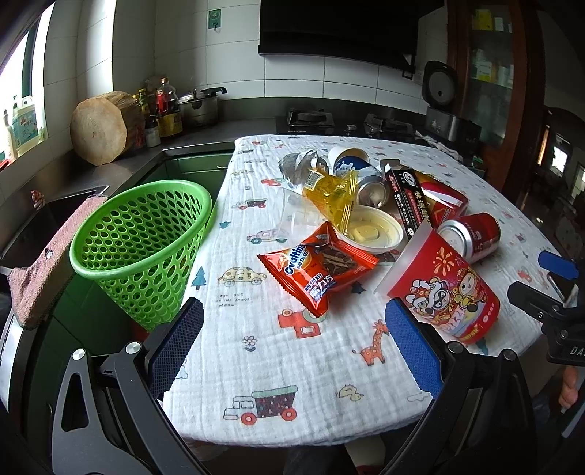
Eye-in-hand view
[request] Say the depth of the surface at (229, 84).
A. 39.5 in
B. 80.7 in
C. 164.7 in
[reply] A
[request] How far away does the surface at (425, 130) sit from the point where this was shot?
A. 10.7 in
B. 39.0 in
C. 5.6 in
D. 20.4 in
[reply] B
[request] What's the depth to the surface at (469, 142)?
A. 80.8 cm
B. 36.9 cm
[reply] A
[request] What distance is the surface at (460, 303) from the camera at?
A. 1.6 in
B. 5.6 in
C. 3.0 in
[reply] B
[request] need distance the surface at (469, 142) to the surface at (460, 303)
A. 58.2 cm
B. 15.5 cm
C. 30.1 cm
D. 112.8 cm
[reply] D
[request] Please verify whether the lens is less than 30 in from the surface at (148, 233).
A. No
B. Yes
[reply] B
